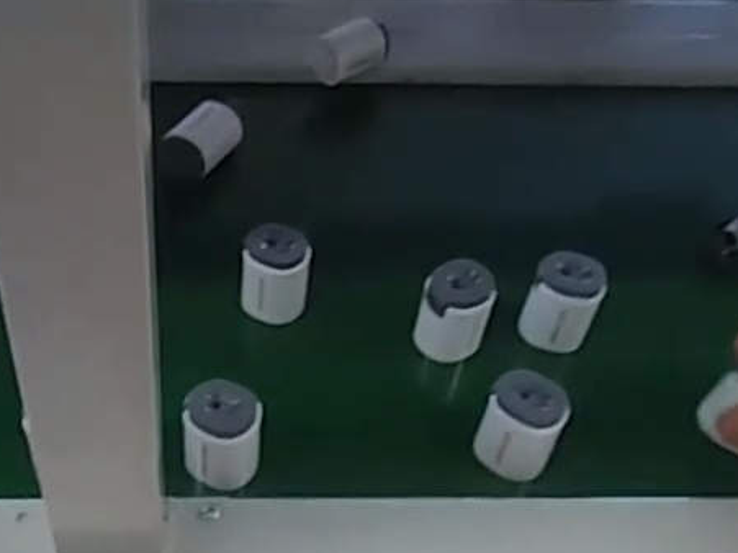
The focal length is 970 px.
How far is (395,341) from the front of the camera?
49.9 centimetres

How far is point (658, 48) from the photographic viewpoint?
30.02 inches

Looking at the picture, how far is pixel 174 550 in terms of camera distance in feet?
1.192

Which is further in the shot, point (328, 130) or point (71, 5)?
point (328, 130)

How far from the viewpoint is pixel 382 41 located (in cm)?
58.3

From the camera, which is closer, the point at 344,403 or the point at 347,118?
the point at 344,403

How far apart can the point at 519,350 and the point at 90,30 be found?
1.029 ft

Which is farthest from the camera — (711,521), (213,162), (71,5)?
(213,162)

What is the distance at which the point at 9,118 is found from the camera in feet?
0.671

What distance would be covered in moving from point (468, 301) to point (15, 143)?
26.3cm

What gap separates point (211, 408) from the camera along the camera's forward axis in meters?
0.379

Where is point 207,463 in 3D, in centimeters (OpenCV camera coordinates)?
(-6.6, 7.6, 38.6)

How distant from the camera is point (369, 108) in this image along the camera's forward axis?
614mm

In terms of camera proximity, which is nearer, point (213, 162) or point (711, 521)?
point (711, 521)

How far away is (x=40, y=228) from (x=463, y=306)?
23.9 centimetres

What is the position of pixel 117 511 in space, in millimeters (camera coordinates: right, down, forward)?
(-85, 79, 315)

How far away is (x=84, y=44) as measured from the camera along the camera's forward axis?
216 millimetres

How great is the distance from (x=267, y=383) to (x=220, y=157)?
131 millimetres

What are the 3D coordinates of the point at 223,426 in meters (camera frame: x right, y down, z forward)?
(-0.057, 0.059, 0.372)

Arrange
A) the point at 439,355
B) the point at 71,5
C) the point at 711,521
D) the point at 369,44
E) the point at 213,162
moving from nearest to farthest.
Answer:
the point at 71,5 < the point at 711,521 < the point at 439,355 < the point at 213,162 < the point at 369,44

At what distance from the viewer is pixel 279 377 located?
19.09 inches

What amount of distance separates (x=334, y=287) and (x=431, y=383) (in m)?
0.069

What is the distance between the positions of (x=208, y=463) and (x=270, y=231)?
0.393 ft
